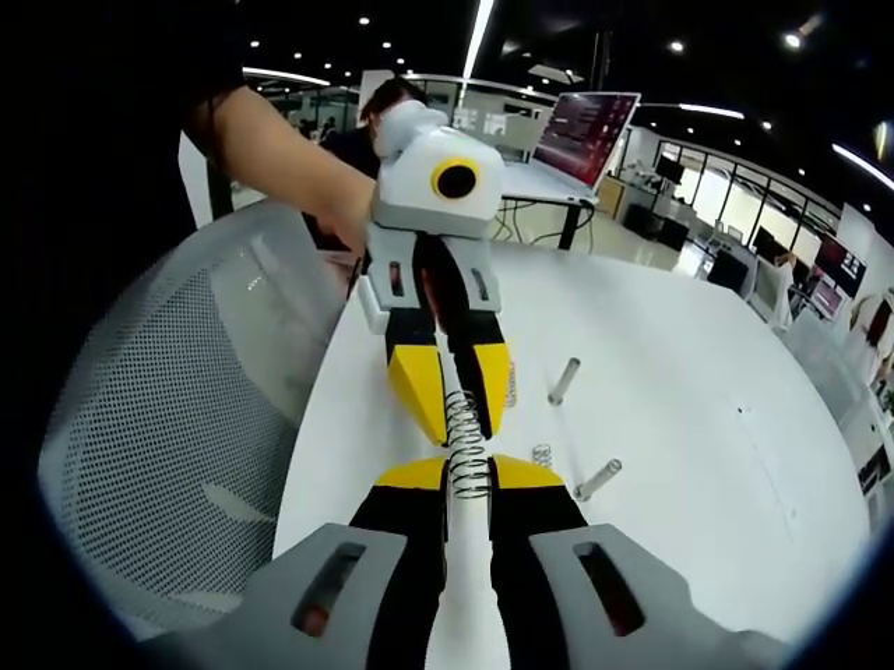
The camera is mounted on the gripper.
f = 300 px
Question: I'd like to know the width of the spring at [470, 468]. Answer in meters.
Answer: Around 0.015 m across.

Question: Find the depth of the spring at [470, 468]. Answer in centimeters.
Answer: The depth is 11.5 cm.

